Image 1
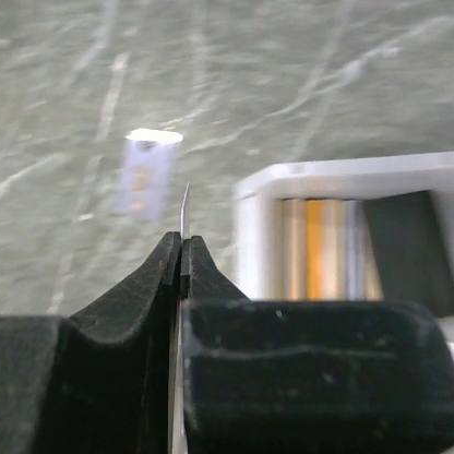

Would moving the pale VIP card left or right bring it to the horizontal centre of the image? Right.
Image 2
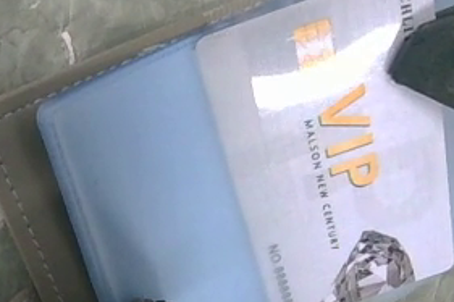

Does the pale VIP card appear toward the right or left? Right.
